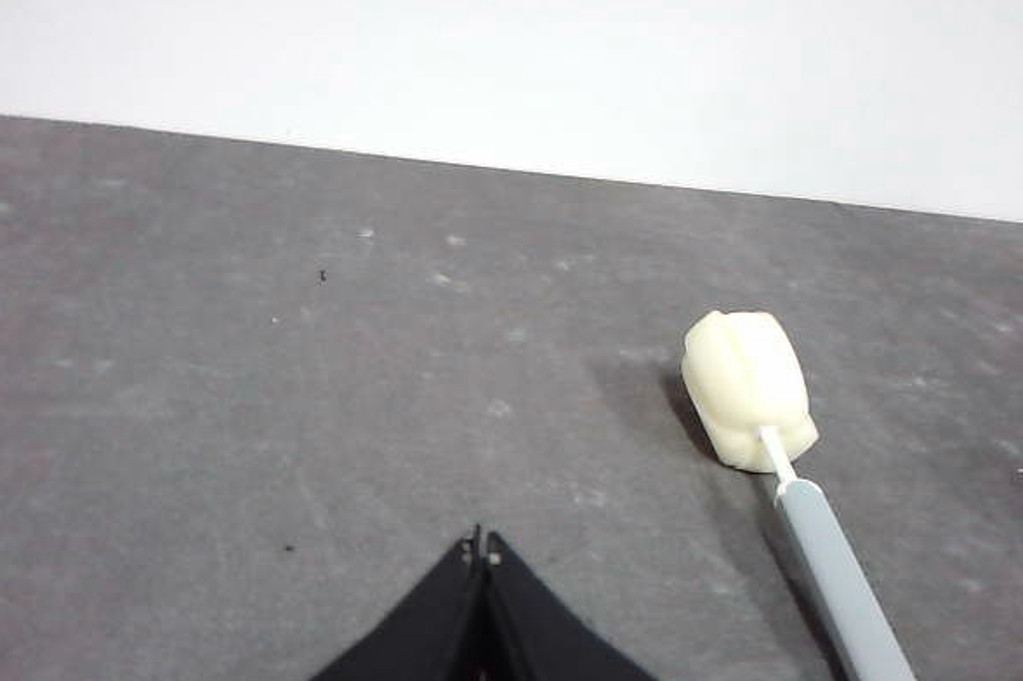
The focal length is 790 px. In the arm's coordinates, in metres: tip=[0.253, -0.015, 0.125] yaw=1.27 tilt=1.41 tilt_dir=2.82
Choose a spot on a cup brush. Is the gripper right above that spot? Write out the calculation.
Cup brush: at (824, 574)
Where the gripper would land: below the image
Error right in the image ≈ 0.143 m
Error up in the image ≈ 0.123 m
Image right, in the arm's axes = (cos(yaw), sin(yaw)) = (cos(1.27), sin(1.27)) = (0.296, 0.955)
Image up, in the arm's axes = (-sin(yaw), cos(yaw)) = (-0.955, 0.296)
Move = error right · image right + error up · image up = 0.143 · (0.296, 0.955) + 0.123 · (-0.955, 0.296) = (-0.075, 0.173) m
Goal = tip + move = (0.253, -0.015) + (-0.075, 0.173) = (0.178, 0.158) m
Length of the move = √((-0.075)² + 0.173²) = 0.189 m
Lined up (within 0.02 m)? 0.189 ≥ 0.02, so no
